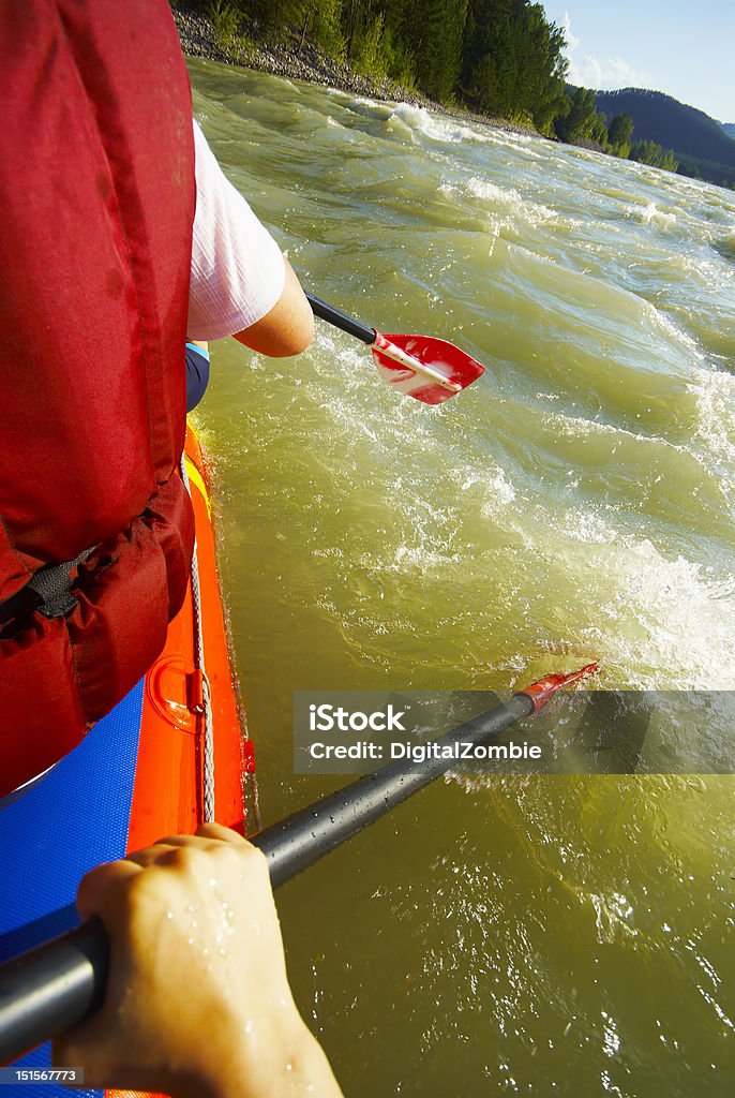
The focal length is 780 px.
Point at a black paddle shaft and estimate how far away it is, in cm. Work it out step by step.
Location: (341, 320)
Edge pixels: (306, 299), (374, 339)
Size in the image = √((374 − 306)² + (339 − 299)²) = 79 px
Physical size ≈ 22.5 cm
Depth = focal length × physical size ÷ size in the image = 780 × 22.5 ÷ 79 = 222.2 cm
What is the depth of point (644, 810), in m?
1.80
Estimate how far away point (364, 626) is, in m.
2.04
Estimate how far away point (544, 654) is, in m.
2.08
